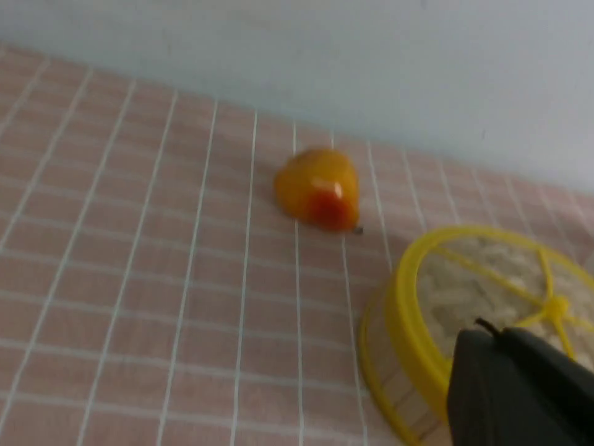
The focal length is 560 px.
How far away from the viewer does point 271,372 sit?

approximately 41.1 cm

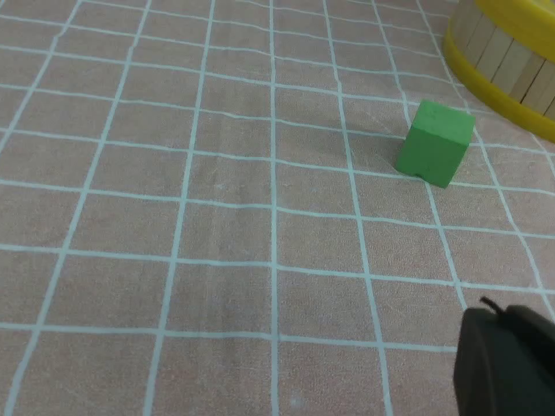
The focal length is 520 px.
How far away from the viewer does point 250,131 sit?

approximately 33.4 cm

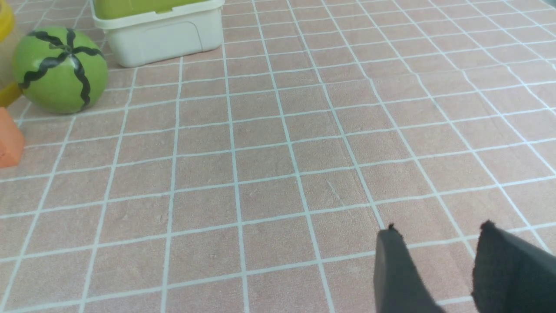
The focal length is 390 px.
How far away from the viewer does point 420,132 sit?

approximately 33.1 cm

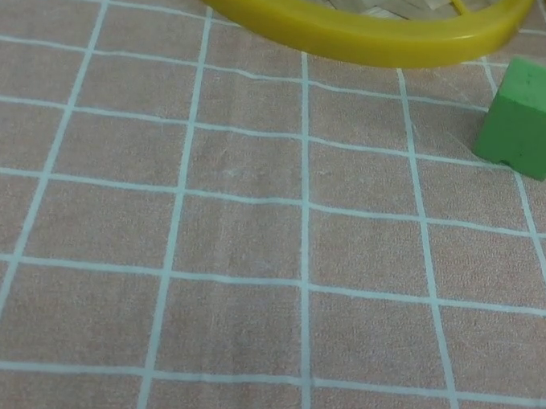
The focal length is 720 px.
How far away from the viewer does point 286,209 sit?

approximately 28.7 cm

